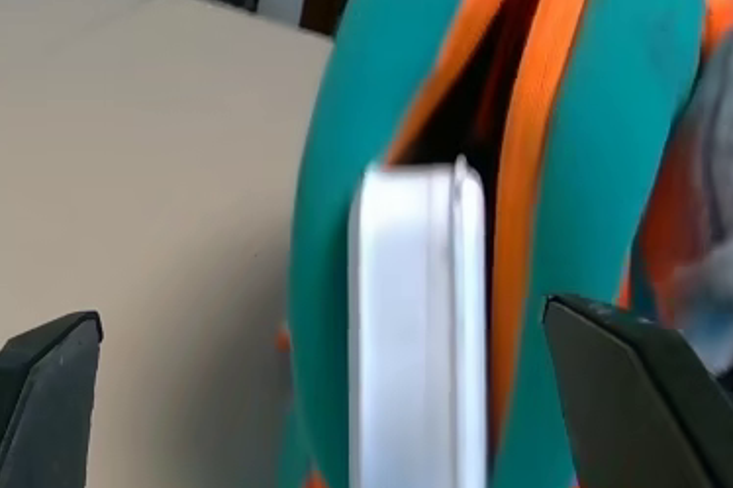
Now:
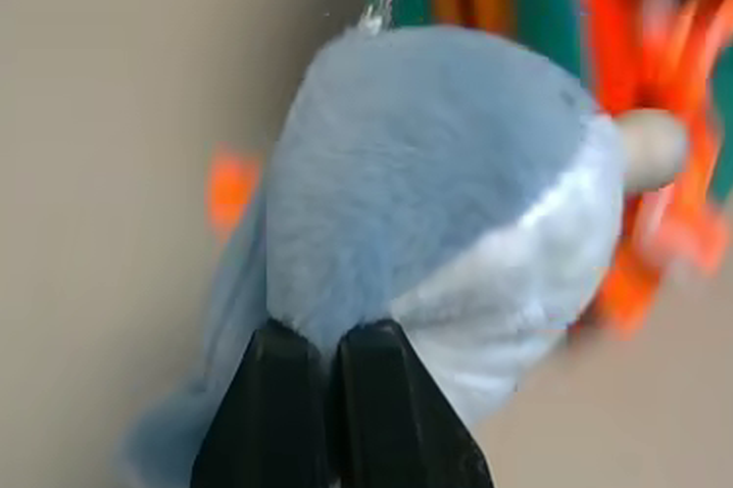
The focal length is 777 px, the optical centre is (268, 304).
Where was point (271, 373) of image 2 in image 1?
on the gripper
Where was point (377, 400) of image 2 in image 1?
on the gripper
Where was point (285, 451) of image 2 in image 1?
on the gripper
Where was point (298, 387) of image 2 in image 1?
on the gripper
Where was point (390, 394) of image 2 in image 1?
on the gripper
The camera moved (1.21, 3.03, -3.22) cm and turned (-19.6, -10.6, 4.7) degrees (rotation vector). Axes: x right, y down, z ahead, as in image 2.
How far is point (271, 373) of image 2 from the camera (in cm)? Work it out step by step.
Same point in image 1: it moves with the camera, so can't triangulate
Estimated depth ~ 10.9 cm
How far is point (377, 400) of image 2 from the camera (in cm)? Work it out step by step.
Same point in image 1: it moves with the camera, so can't triangulate
Estimated depth ~ 10.2 cm
